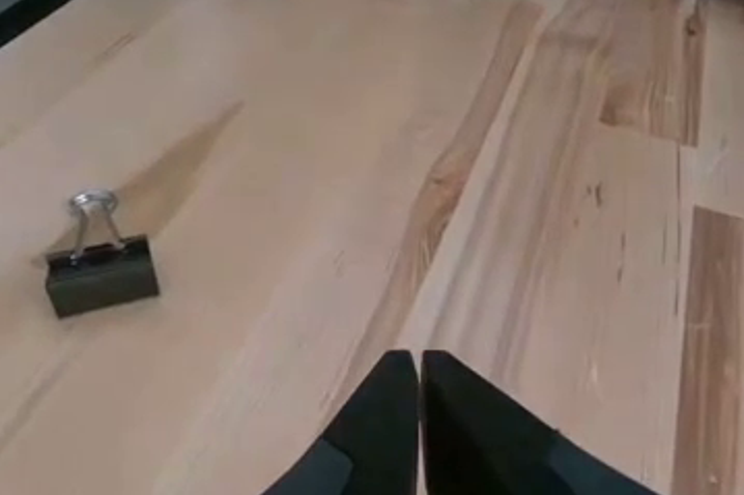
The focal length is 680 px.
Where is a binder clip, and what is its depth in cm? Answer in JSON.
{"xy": [102, 276], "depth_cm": 20.8}
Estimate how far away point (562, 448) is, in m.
0.071
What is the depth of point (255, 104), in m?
0.291
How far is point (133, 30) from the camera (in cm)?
32.7
